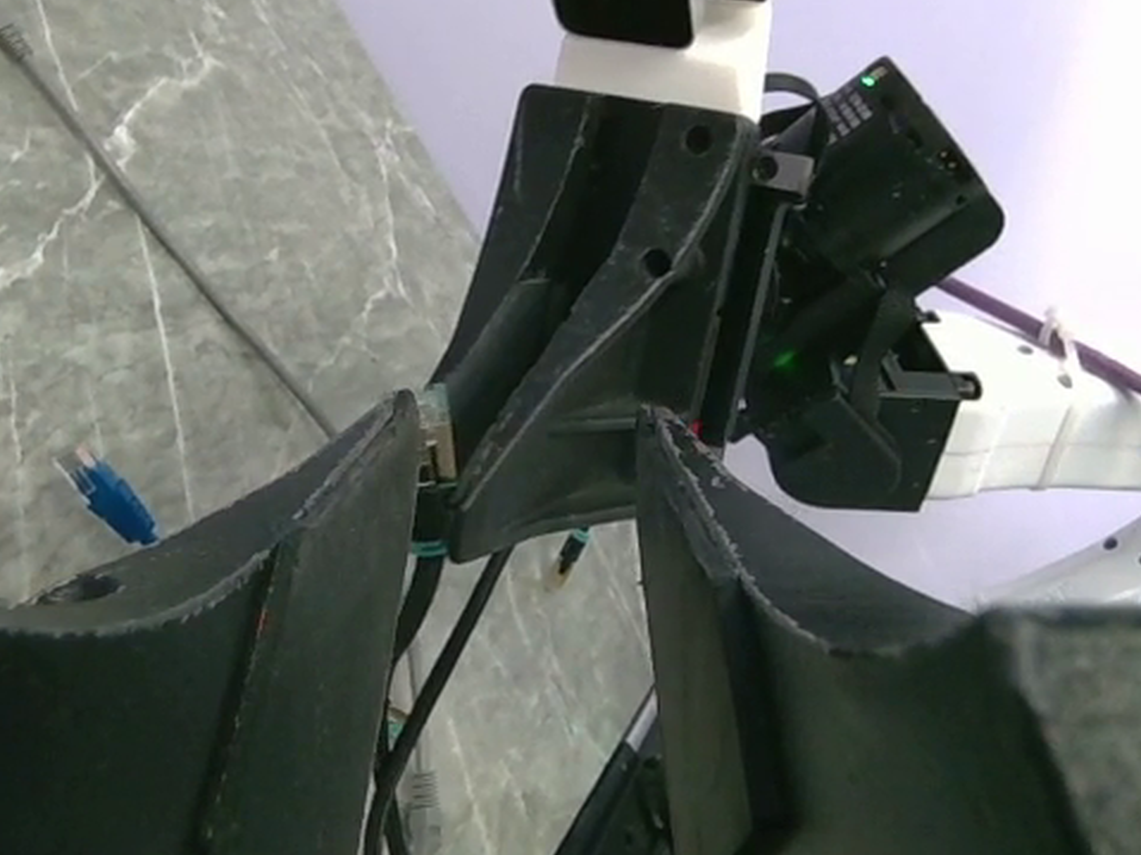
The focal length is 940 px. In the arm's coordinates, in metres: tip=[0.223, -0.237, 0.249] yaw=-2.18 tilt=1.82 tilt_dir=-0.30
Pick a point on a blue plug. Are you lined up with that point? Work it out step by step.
Blue plug: pixel (113, 496)
Going straight down, the gripper lands: below the picture
Error right in the picture ≈ 0.002 m
Error up in the picture ≈ 0.154 m
Picture right, in the arm's axes = (cos(yaw), sin(yaw)) = (cos(-2.18), sin(-2.18)) = (-0.572, -0.820)
Picture up, in the arm's axes = (-sin(yaw), cos(yaw)) = (0.820, -0.572)
Move = error right × picture right + error up × picture up = 0.002 × (-0.572, -0.820) + 0.154 × (0.820, -0.572) = (0.125, -0.090) m
New position = tip + move = (0.223, -0.237) + (0.125, -0.090) = (0.348, -0.327) m
Distance to move = √(0.125² + (-0.090)²) = 0.154 m
Lined up (within 0.02 m)? 0.154 ≥ 0.02, so no
